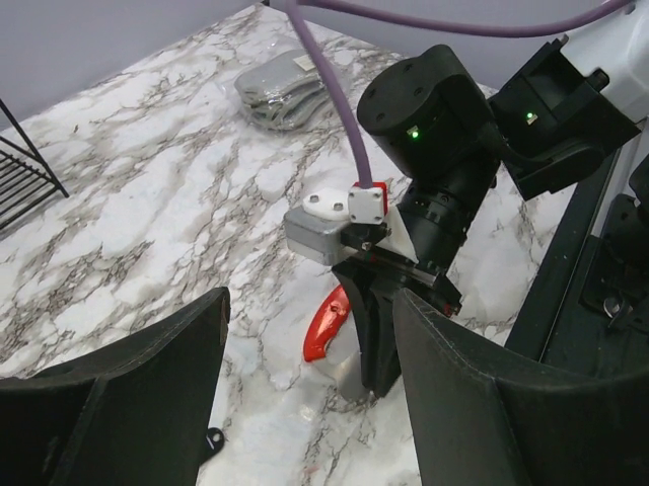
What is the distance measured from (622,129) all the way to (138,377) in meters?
0.304

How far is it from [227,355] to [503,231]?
34.8 centimetres

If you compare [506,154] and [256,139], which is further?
[256,139]

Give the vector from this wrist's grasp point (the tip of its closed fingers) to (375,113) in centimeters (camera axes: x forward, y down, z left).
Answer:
(10.3, -10.4, -3.7)

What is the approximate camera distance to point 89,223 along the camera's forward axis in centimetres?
46.5

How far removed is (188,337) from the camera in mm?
106

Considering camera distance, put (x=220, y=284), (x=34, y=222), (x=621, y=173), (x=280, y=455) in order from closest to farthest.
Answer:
(x=280, y=455)
(x=220, y=284)
(x=34, y=222)
(x=621, y=173)

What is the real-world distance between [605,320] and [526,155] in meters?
0.252

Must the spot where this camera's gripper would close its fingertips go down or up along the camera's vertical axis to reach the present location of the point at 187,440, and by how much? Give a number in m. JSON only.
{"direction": "down", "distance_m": 0.033}

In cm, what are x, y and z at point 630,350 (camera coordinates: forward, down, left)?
(38.8, 10.2, -30.0)

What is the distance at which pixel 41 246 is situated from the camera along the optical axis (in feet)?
1.453

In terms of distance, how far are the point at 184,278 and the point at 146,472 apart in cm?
36.1

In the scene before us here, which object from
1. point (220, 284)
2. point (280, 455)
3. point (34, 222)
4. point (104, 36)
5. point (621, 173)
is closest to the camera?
point (280, 455)

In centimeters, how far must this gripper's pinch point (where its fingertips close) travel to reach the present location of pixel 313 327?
23.6

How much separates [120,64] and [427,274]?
667 mm

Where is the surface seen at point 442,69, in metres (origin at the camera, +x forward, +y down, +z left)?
(0.232, -0.105, -0.068)

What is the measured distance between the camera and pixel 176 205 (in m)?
0.487

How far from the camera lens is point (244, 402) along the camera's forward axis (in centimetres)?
35.1

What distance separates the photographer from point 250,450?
0.328 m

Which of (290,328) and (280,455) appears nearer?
(280,455)

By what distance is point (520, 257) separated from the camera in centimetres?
45.7

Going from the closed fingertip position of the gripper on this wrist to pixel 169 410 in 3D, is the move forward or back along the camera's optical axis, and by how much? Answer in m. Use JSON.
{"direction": "back", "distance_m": 0.055}

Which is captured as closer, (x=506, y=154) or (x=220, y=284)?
(x=506, y=154)

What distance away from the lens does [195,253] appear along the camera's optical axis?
445 mm

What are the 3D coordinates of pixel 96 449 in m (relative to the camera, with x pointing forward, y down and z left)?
(0.065, 0.033, 0.038)

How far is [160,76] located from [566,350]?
2.285ft

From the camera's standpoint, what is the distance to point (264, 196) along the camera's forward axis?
500mm
